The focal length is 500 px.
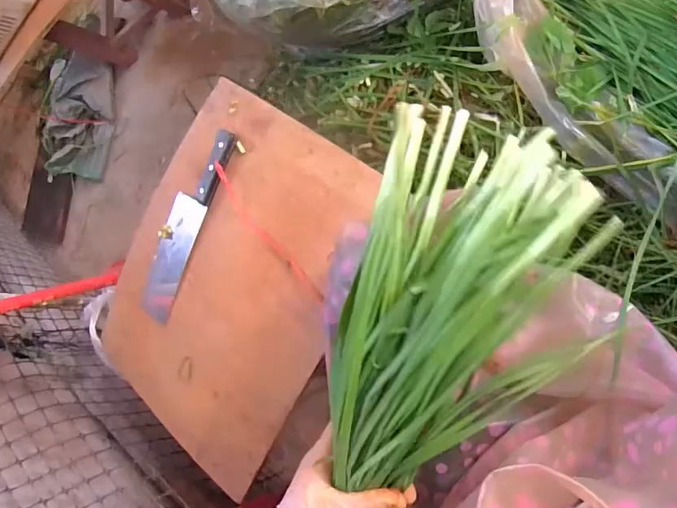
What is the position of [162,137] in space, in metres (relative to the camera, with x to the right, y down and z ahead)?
(-0.425, -0.279, 1.108)

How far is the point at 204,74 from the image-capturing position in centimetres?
106.1

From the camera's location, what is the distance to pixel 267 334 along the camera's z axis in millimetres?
587

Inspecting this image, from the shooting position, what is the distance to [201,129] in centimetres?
65.7

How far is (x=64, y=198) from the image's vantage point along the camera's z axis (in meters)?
1.300

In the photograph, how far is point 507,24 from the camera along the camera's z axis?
0.538 m

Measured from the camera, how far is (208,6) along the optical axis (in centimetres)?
71.9

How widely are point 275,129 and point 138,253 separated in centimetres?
28.3

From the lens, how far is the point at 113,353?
0.734m

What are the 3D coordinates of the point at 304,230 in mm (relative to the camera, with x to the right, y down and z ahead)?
(-39, -27, 574)

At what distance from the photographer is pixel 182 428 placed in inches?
25.70

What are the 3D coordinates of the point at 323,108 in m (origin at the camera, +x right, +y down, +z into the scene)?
(-0.030, -0.217, 0.729)

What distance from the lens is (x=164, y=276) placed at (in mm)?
665
